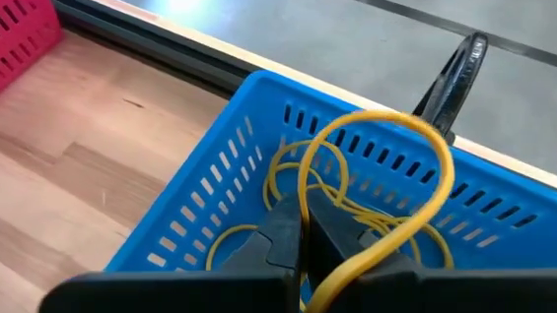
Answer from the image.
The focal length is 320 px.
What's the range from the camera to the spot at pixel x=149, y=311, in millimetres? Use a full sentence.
The spot at pixel x=149, y=311 lies at roughly 35 millimetres from the camera.
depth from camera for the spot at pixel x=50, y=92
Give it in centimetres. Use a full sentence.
In camera coordinates, the spot at pixel x=50, y=92 has a depth of 21.1 centimetres.
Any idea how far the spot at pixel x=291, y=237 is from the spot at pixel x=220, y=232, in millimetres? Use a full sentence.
As the crow flies, the spot at pixel x=291, y=237 to the spot at pixel x=220, y=232 is 103 millimetres.
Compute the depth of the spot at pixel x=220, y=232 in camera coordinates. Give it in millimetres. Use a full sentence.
The z-distance from the camera to the spot at pixel x=220, y=232 is 166 millimetres.
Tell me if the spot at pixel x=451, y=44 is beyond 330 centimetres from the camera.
Nope.
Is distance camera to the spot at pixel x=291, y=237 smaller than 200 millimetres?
Yep.
